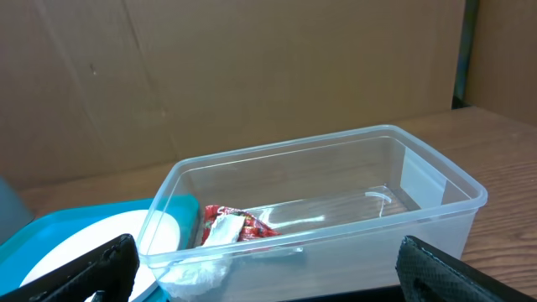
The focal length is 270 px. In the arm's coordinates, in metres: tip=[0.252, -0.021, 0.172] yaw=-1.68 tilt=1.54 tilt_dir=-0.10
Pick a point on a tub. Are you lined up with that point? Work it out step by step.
Tub: pixel (436, 181)
Where the gripper would land if lowered straight down: below the image
Error right in the image ≈ 0.172 m
Error up in the image ≈ 0.188 m
Image right, in the arm's axes = (cos(yaw), sin(yaw)) = (cos(-1.68), sin(-1.68)) = (-0.109, -0.994)
Image up, in the arm's axes = (-sin(yaw), cos(yaw)) = (0.994, -0.109)
Move = error right × image right + error up × image up = 0.172 × (-0.109, -0.994) + 0.188 × (0.994, -0.109) = (0.168, -0.191) m
New position = tip + move = (0.252, -0.021) + (0.168, -0.191) = (0.420, -0.212) m
Length of the move = √(0.168² + (-0.191)²) = 0.254 m
Lined up (within 0.02 m)? 0.254 ≥ 0.02, so no
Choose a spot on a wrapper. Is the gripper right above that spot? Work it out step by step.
Wrapper: pixel (228, 226)
Where the gripper would land if lowered straight down: below the image
Error right in the image ≈ -0.072 m
Error up in the image ≈ 0.187 m
Image right, in the arm's axes = (cos(yaw), sin(yaw)) = (cos(-1.68), sin(-1.68)) = (-0.109, -0.994)
Image up, in the arm's axes = (-sin(yaw), cos(yaw)) = (0.994, -0.109)
Move = error right × image right + error up × image up = -0.072 × (-0.109, -0.994) + 0.187 × (0.994, -0.109) = (0.194, 0.051) m
New position = tip + move = (0.252, -0.021) + (0.194, 0.051) = (0.446, 0.030) m
Length of the move = √(0.194² + 0.051²) = 0.201 m
Lined up (within 0.02 m)? 0.201 ≥ 0.02, so no
